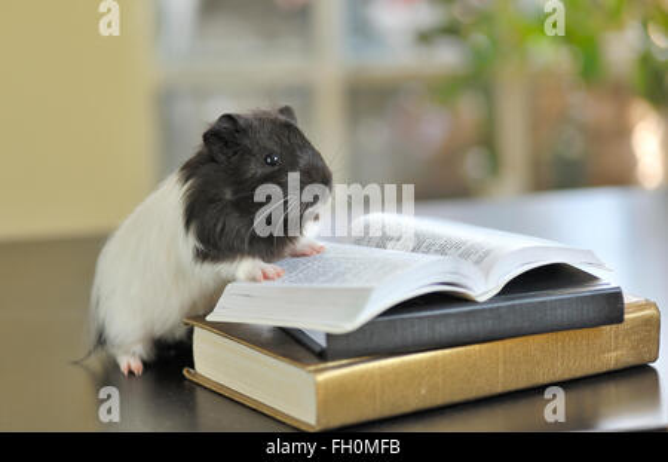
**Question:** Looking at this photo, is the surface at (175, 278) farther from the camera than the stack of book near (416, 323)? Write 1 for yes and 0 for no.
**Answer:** 1

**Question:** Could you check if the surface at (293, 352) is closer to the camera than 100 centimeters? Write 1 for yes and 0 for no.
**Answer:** 1

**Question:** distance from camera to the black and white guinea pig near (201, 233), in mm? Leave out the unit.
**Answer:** 648

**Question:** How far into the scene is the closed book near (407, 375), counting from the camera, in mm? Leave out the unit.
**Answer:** 577

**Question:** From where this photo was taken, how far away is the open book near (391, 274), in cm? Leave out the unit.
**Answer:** 58.0

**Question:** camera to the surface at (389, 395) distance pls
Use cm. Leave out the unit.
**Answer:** 57.3

